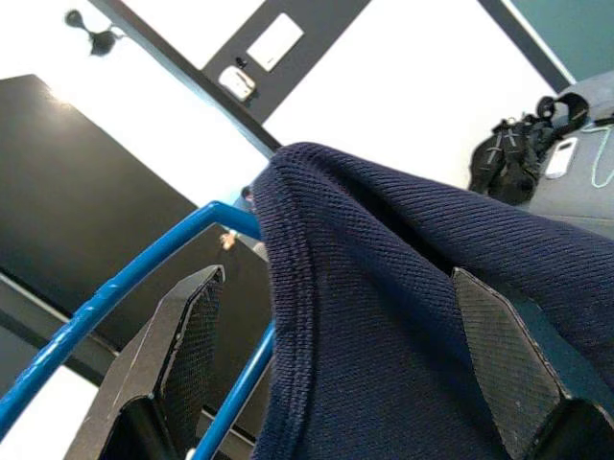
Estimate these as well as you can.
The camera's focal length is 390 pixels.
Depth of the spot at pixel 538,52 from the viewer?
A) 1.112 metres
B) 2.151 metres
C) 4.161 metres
A

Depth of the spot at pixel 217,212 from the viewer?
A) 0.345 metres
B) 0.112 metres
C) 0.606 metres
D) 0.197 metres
B

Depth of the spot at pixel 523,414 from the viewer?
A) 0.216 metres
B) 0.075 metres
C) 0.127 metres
B

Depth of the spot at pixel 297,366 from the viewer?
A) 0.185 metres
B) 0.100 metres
B

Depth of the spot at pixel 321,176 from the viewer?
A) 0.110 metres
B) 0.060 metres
A

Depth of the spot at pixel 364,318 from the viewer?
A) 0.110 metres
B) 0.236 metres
A

